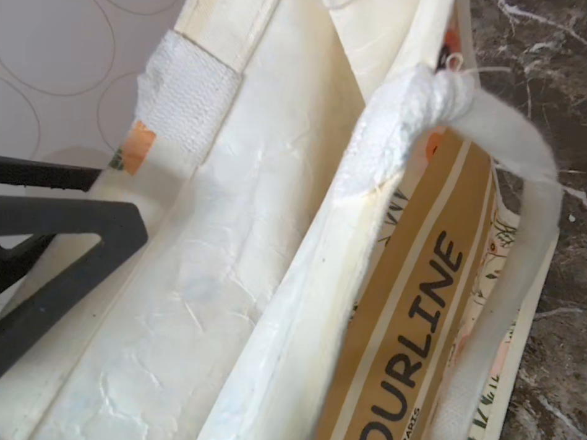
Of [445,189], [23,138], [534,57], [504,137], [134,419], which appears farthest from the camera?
[23,138]

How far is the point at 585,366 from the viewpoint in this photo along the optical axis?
0.263m

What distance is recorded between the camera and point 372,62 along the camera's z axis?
15.7 centimetres

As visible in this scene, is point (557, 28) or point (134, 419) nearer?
point (134, 419)

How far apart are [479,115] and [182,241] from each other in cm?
13.1

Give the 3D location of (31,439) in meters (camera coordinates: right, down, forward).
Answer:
(-0.095, 0.077, 0.165)

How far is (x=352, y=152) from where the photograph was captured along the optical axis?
0.119 metres

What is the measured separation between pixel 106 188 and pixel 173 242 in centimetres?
3.4

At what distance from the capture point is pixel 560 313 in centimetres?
28.7

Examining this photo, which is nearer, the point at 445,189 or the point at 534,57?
the point at 445,189

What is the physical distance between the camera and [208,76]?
18.6 cm

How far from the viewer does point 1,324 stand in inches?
5.99

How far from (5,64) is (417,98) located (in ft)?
1.525

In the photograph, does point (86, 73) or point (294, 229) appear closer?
point (294, 229)

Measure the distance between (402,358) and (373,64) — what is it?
0.486 feet

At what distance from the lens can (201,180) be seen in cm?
19.2

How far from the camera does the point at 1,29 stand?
1.435ft

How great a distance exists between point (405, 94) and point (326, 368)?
0.238 feet

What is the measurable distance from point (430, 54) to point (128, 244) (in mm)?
126

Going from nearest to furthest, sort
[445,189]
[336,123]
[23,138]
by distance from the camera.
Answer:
1. [336,123]
2. [445,189]
3. [23,138]

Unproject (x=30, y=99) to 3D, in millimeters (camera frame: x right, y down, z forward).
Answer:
(-256, -111, 473)

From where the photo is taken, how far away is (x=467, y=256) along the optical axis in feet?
0.829

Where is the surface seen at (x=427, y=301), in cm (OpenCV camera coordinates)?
(8.1, 4.5, 23.3)
